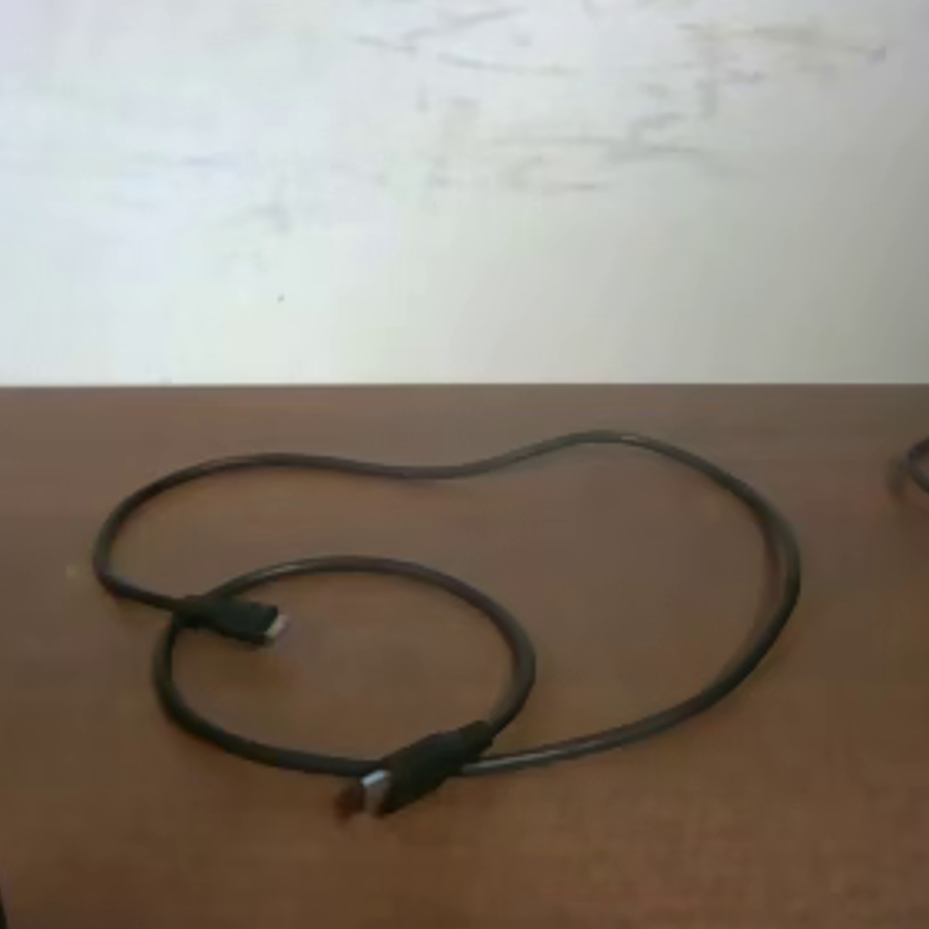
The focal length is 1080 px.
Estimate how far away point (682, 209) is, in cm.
57.8
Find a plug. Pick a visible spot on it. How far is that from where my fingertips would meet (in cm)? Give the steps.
Where the fingertips would meet: pixel (530, 925), depth ≈ 9.5 cm
Plug: pixel (404, 778), depth ≈ 33.4 cm
Forward = object depth - fingertip depth = 33.4 - 9.5 = 23.9 cm
Right of the fingertips ≈ -4.0 cm
Down from the fingertips ≈ 4.2 cm
Straight-line distance = √(forward² + right² + down²) = √(23.9² + (-4.0)² + 4.2²) = 24.6 cm
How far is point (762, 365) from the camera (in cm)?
62.6
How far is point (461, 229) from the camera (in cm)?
57.7
